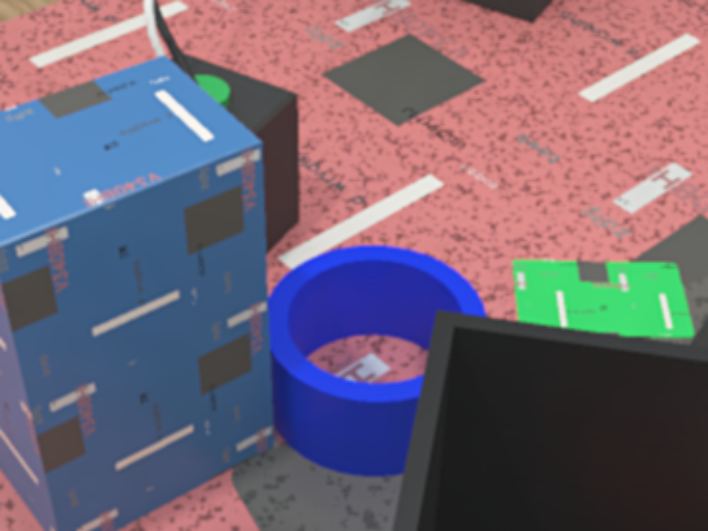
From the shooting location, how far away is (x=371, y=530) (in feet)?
1.763

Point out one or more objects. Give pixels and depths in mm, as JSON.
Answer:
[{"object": "card", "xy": [602, 296], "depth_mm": 644}, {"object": "box", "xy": [107, 292], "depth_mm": 457}]

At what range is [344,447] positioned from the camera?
548 millimetres

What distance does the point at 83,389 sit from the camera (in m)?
0.477

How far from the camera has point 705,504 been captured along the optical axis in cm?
41.8

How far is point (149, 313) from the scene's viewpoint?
0.475m

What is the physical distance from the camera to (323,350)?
0.615 metres
